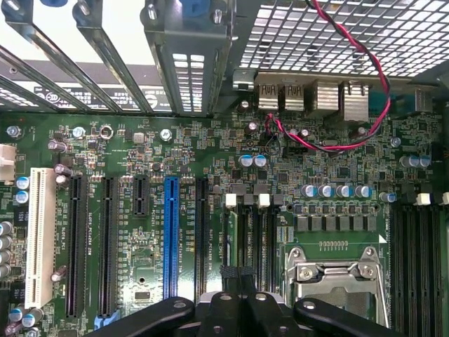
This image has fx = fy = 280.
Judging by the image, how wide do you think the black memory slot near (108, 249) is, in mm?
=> 11 mm
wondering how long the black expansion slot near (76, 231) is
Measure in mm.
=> 89 mm
